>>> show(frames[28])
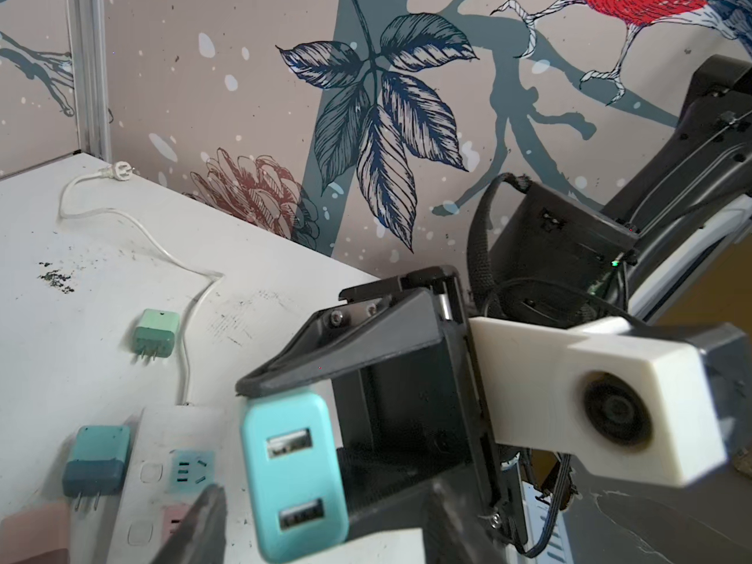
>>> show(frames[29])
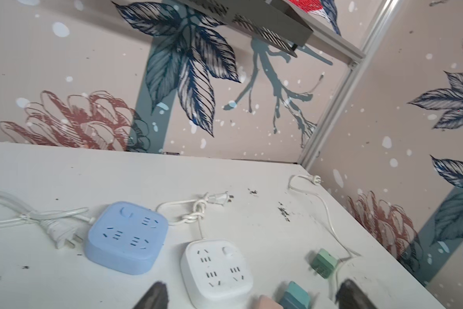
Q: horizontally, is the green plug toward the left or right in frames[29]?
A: right
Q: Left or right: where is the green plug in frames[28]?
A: left
